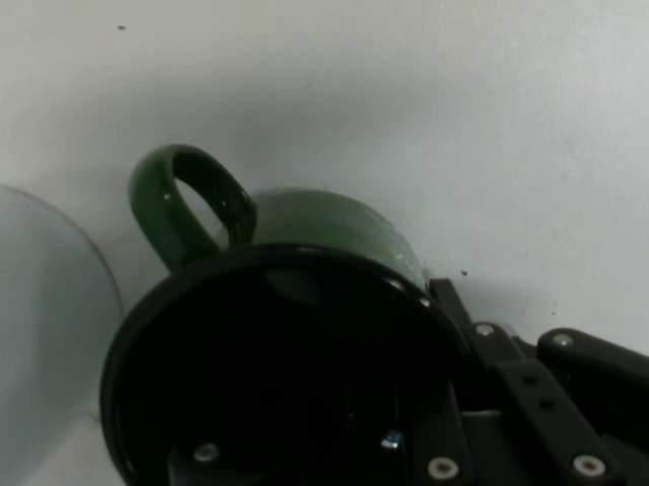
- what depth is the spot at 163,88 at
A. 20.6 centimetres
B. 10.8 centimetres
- A.
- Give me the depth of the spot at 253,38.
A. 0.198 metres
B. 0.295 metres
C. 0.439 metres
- A.
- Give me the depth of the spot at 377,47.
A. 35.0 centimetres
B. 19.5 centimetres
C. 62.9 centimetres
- B.
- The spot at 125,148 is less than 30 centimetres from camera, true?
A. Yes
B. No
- A.
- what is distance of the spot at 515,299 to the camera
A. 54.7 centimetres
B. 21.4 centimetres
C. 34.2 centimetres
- B.
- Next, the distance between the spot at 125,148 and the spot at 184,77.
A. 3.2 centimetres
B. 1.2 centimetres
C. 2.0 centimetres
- A.
